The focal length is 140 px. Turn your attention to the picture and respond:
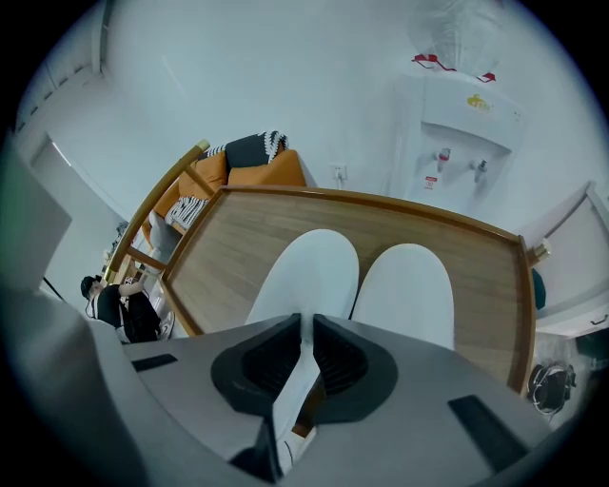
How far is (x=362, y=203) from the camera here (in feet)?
0.650

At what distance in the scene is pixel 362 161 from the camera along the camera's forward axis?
624mm

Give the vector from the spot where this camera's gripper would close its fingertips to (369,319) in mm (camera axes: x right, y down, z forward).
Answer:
(74, 26, 29)

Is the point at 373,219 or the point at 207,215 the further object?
the point at 207,215

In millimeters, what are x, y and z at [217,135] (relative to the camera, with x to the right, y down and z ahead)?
(-680, -834, 834)

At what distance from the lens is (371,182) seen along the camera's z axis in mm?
694

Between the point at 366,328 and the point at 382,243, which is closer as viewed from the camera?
the point at 366,328

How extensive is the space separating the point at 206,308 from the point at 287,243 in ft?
0.563

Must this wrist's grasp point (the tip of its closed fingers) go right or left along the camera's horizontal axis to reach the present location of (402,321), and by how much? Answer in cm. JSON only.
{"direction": "right", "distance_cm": 11.1}

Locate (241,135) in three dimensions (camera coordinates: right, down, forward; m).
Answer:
(-0.439, -0.734, 0.779)

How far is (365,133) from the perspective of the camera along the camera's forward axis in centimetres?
50.4

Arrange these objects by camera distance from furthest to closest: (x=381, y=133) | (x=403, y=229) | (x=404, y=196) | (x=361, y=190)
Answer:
(x=361, y=190)
(x=381, y=133)
(x=404, y=196)
(x=403, y=229)

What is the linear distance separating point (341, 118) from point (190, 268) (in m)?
0.753

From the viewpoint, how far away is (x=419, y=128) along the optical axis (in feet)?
0.699

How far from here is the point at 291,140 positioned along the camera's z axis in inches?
27.30

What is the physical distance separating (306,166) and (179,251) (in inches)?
31.01

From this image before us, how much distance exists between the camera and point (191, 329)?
0.166 meters

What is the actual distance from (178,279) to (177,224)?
123.1 cm

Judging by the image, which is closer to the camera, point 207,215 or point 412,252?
point 412,252

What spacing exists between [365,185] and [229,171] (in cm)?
95.7

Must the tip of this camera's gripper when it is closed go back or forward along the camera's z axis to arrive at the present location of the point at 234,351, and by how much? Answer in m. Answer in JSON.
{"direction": "back", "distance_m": 0.053}

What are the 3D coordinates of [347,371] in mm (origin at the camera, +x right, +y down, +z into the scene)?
(22, 68, 61)

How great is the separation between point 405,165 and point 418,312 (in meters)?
0.366

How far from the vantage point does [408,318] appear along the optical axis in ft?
0.416

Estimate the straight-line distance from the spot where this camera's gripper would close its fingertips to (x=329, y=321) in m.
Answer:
0.027

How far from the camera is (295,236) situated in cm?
21.3

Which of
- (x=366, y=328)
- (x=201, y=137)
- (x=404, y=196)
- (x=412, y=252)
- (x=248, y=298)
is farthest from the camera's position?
(x=201, y=137)
